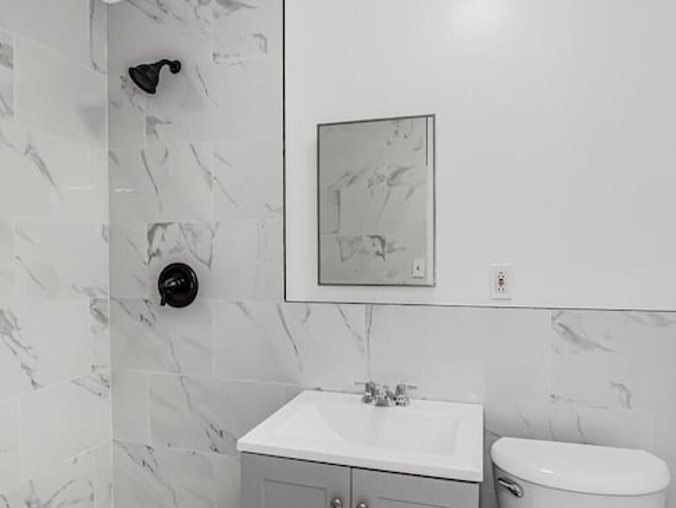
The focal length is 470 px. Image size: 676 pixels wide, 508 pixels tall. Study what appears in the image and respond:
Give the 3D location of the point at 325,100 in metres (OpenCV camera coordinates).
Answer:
(-0.04, -0.54, 1.67)

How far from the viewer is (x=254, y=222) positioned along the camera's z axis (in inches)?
68.9

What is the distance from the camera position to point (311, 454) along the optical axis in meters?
1.18

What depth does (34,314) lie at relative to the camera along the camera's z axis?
1.65m

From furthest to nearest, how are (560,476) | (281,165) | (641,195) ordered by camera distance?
(281,165), (641,195), (560,476)

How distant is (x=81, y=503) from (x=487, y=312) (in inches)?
65.6

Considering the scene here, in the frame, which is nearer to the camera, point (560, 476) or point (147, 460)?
point (560, 476)

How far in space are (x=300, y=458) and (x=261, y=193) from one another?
3.08 ft

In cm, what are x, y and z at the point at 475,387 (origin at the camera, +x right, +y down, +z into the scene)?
(45, 43, 150)

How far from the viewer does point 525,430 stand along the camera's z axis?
1461 millimetres

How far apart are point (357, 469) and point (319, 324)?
0.59 meters

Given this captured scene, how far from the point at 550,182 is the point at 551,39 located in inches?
17.1

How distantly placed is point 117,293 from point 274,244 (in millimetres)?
721

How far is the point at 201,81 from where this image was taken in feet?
6.00

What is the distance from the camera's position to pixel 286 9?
1721mm

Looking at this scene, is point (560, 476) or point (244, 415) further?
point (244, 415)

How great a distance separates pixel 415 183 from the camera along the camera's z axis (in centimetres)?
154

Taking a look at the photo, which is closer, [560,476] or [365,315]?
[560,476]

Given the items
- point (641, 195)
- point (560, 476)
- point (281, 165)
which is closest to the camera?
point (560, 476)

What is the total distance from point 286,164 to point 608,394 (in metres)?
1.29

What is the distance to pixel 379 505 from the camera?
114cm

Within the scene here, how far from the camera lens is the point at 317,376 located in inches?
65.8

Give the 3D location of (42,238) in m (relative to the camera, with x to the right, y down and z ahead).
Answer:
(-1.02, -0.05, 1.68)
